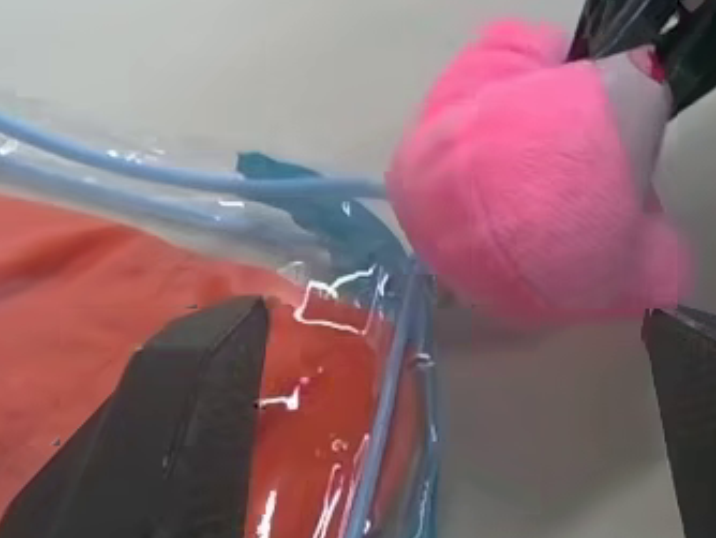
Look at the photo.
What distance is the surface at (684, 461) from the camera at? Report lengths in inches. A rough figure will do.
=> 4 in.
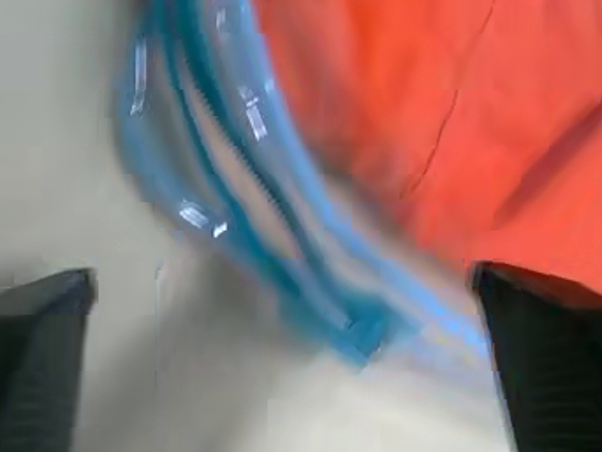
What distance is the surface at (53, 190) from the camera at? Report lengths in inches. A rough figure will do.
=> 4 in.
